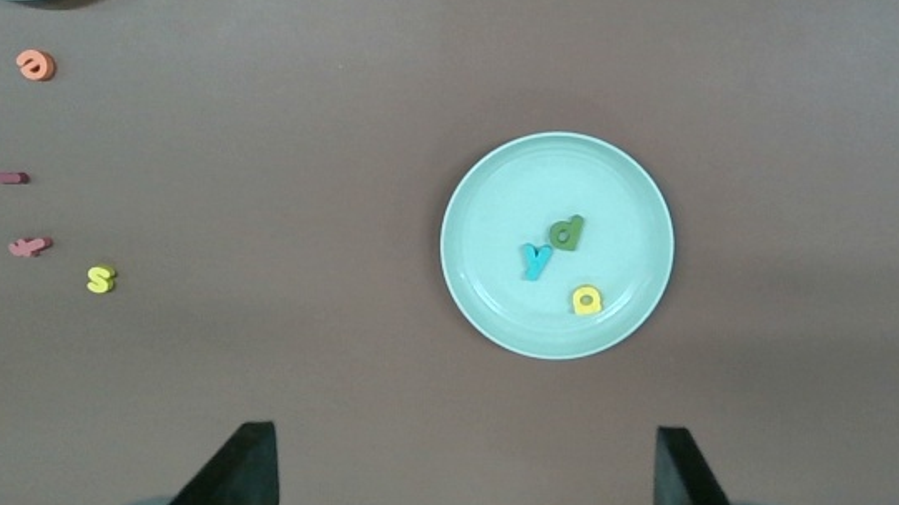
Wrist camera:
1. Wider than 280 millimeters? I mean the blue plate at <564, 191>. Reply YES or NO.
NO
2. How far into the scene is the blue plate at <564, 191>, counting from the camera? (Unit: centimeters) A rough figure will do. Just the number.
56
